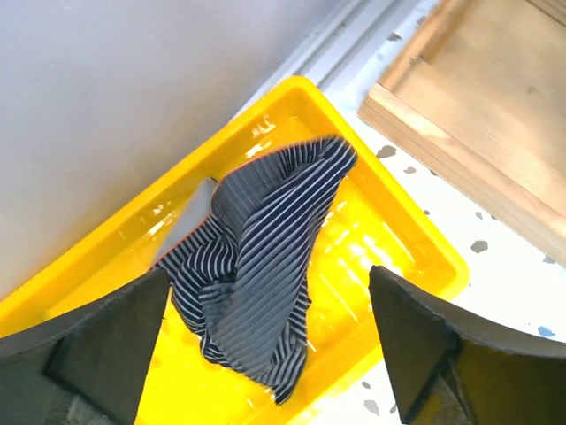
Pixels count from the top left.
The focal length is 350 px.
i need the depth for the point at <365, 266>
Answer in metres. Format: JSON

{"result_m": 0.359}

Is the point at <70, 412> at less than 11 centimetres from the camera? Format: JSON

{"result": true}

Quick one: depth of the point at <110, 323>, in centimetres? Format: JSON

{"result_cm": 9.9}

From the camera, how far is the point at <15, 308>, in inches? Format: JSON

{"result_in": 11.8}

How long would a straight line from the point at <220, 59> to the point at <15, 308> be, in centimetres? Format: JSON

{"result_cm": 28.7}

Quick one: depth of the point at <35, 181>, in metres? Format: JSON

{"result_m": 0.236}

